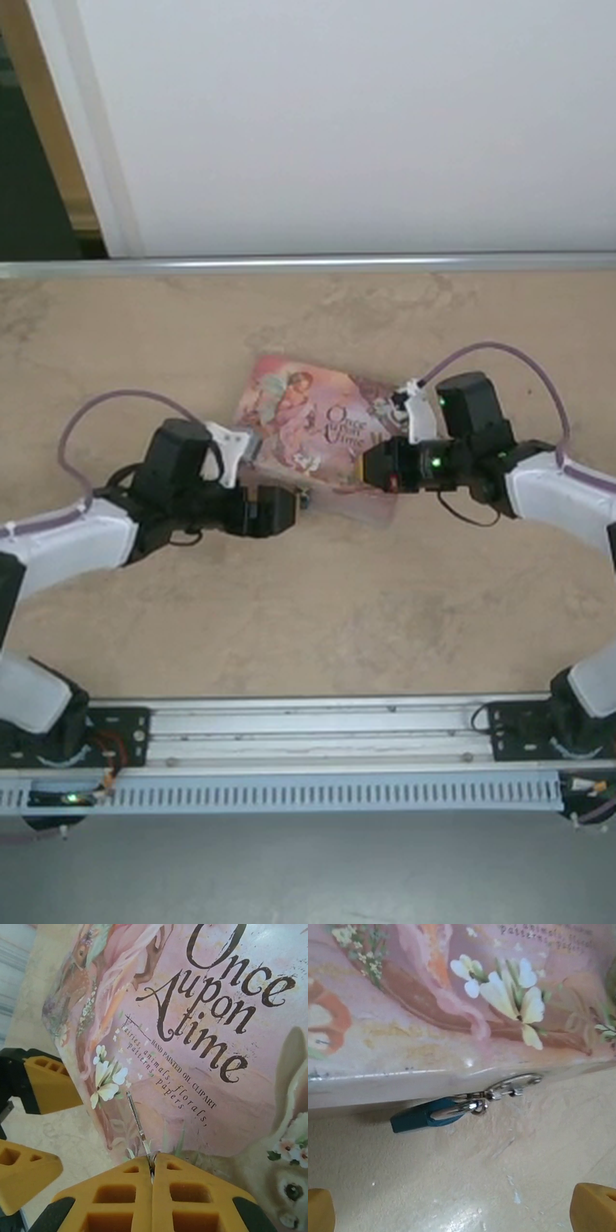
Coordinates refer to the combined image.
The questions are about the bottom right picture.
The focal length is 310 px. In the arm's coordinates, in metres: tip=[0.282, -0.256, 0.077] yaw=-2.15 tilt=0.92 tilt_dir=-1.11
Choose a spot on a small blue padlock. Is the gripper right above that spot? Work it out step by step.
Small blue padlock: pixel (426, 1115)
Going straight down, the gripper lands at: (376, 1193)
Gap right in the picture ≈ 0.004 m
Gap up in the picture ≈ 0.031 m
Picture right, in the arm's axes = (cos(yaw), sin(yaw)) = (cos(-2.15), sin(-2.15)) = (-0.547, -0.837)
Picture up, in the arm's axes = (-sin(yaw), cos(yaw)) = (0.837, -0.547)
Move = gap right * picture right + gap up * picture up = 0.004 * (-0.547, -0.837) + 0.031 * (0.837, -0.547) = (0.024, -0.020) m
New position = tip + move = (0.282, -0.256) + (0.024, -0.020) = (0.306, -0.276) m
Distance to move = sqrt(0.024^2 + (-0.020)^2) = 0.031 m
Lined up (within 0.02 m)? 0.031 >= 0.02, so no
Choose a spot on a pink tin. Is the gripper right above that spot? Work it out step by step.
Pink tin: pixel (395, 1004)
Going straight down, the gripper lands at: (376, 1193)
Gap right in the picture ≈ -0.031 m (measured in the arm's xy plane; from this camera angle, the point appears right of the landing spot)
Gap up in the picture ≈ 0.044 m
Picture right, in the arm's axes = (cos(yaw), sin(yaw)) = (cos(-2.15), sin(-2.15)) = (-0.547, -0.837)
Picture up, in the arm's axes = (-sin(yaw), cos(yaw)) = (0.837, -0.547)
Move = gap right * picture right + gap up * picture up = -0.031 * (-0.547, -0.837) + 0.044 * (0.837, -0.547) = (0.054, 0.002) m
New position = tip + move = (0.282, -0.256) + (0.054, 0.002) = (0.336, -0.254) m
Distance to move = sqrt(0.054^2 + 0.002^2) = 0.054 m
Lined up (within 0.02 m)? 0.054 >= 0.02, so no
